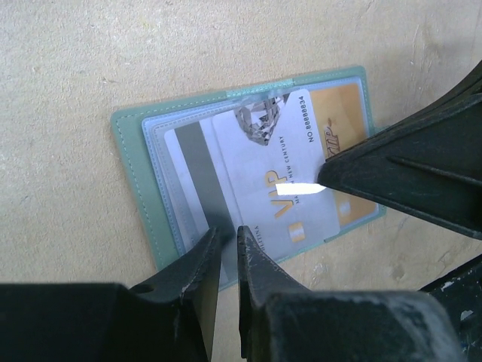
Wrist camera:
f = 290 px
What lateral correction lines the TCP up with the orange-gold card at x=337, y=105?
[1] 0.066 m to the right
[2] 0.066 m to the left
1
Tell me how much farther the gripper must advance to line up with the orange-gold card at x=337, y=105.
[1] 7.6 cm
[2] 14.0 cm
1
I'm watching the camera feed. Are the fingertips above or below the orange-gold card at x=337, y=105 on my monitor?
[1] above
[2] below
2
